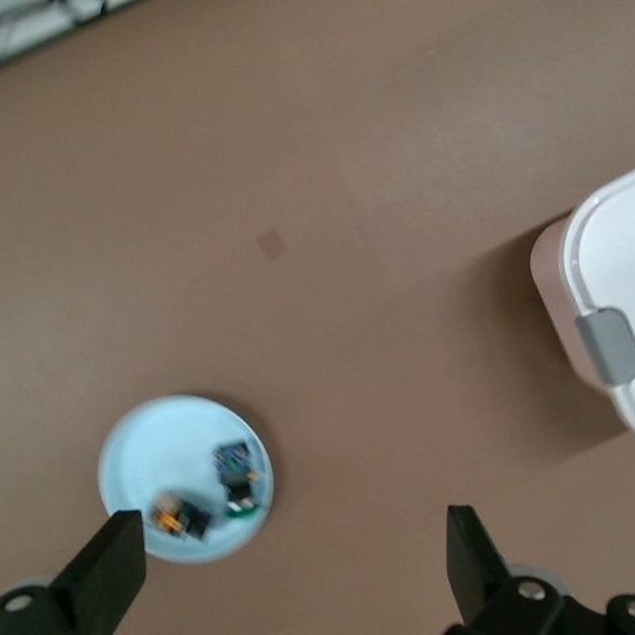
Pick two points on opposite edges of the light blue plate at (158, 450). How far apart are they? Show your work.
Real span ≈ 19.0 cm
Edges: (125, 415), (248, 539)
Span in pixels = √((248 - 125)² + (539 - 415)²) = 175 px
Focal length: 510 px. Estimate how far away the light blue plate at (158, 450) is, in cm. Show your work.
Depth = focal length × real span / span in pixels = 510 × 19.0 / 175 = 55.4 cm
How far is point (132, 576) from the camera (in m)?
0.142
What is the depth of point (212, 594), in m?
0.584
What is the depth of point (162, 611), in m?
0.585
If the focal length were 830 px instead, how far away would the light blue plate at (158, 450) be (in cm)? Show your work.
Depth = focal length × real span / span in pixels = 830 × 19.0 / 175 = 90.1 cm
